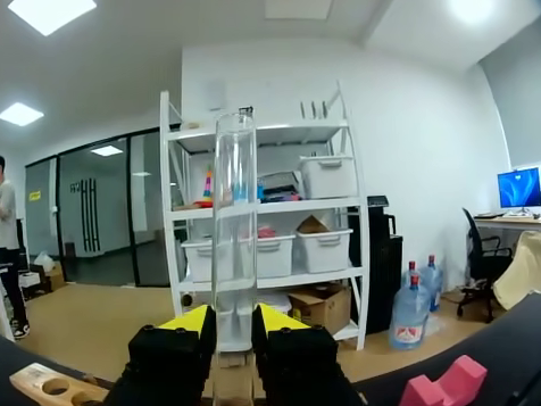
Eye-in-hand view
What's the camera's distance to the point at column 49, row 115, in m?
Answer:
2.366 m
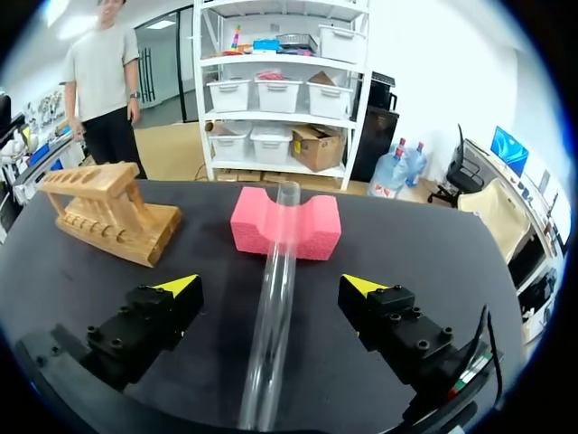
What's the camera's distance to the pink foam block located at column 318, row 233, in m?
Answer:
0.134 m
